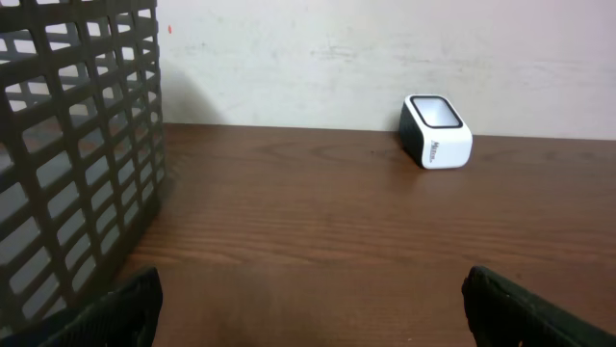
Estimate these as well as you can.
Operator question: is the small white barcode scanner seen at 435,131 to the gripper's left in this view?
No.
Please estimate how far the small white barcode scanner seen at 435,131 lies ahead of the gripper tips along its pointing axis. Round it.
Approx. 39 centimeters.
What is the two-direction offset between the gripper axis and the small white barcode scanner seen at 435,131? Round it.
Right by 19 centimeters / down by 8 centimeters.
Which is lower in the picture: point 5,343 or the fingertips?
Point 5,343.
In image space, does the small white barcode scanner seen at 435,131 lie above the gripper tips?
Yes.
